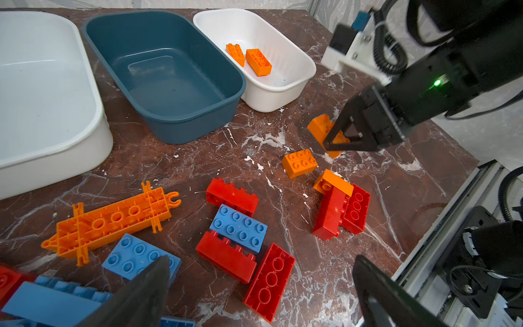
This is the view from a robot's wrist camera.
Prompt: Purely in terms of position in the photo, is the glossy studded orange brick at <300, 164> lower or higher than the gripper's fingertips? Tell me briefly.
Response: The glossy studded orange brick at <300, 164> is higher in the photo.

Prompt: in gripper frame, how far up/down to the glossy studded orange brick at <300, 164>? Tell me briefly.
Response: The gripper should go 4.5 centimetres down.

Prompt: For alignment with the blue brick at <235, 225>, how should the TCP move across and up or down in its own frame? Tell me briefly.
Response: Move 2.9 centimetres to the left and 7.4 centimetres down.

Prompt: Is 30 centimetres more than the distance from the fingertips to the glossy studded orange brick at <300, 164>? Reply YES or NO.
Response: YES

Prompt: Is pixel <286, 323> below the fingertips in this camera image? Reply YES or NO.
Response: YES.

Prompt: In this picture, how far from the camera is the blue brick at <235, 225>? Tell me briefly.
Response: The camera is 22.1 centimetres from the blue brick at <235, 225>.

